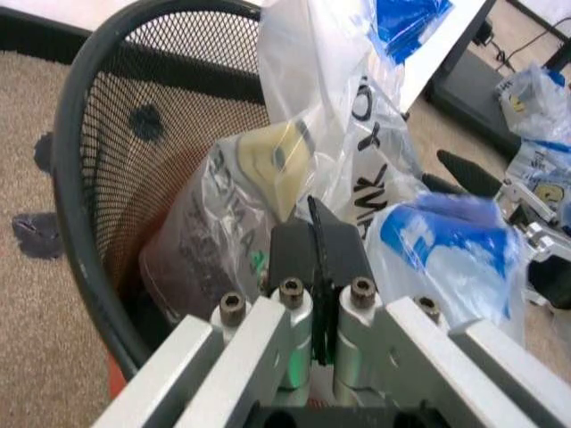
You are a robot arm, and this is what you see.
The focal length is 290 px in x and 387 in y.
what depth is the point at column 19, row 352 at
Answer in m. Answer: Approx. 0.281 meters
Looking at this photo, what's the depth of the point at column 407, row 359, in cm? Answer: Approx. 6.8 centimeters
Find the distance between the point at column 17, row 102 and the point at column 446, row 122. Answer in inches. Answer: Approx. 41.6 inches
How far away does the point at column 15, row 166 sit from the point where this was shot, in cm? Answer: Approx. 34.4 centimeters
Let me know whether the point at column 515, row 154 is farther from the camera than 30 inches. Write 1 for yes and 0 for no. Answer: 1
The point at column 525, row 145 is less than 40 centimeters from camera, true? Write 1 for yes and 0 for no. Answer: 0
